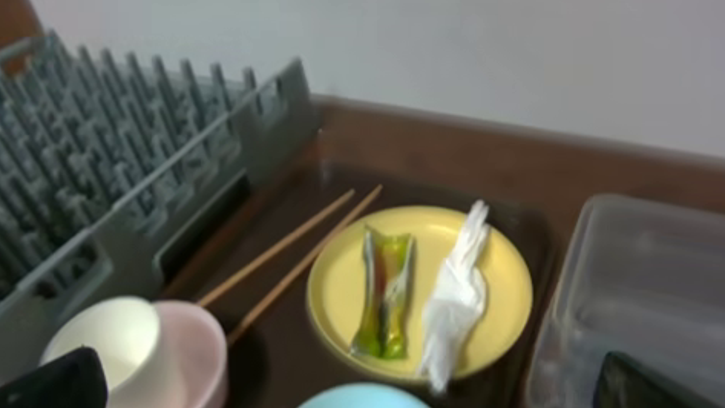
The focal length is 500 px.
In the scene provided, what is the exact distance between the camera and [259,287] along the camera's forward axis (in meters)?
0.453

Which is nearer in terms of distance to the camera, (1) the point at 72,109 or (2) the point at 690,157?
(2) the point at 690,157

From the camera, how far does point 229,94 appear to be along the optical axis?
66.6 centimetres

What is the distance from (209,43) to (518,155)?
1.632ft

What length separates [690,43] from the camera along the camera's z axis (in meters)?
0.486

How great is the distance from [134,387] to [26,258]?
288mm

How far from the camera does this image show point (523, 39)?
554 mm

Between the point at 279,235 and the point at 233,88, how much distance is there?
0.264 metres

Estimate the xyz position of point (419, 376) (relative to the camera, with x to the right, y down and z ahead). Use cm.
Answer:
(4.0, 12.2, 35.1)

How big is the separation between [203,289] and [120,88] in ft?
1.335

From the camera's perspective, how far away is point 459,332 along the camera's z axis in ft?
1.243

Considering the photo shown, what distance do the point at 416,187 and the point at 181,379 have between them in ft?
0.991

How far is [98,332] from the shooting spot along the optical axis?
0.337 meters

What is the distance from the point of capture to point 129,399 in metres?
0.302

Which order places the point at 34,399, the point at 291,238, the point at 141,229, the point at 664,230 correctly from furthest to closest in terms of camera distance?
the point at 291,238 → the point at 141,229 → the point at 664,230 → the point at 34,399

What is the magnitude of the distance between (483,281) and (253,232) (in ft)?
0.771

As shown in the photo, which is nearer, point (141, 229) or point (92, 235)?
point (92, 235)

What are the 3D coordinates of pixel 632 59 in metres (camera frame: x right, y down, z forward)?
(0.274, -0.148, 0.517)

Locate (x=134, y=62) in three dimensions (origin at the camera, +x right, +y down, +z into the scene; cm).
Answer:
(-32.7, -20.3, 70.1)

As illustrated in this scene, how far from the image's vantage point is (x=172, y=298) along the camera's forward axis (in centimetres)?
45.1

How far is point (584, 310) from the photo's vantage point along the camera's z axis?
40.2 cm

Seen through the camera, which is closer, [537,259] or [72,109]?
[537,259]

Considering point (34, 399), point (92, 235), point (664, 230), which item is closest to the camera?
point (34, 399)
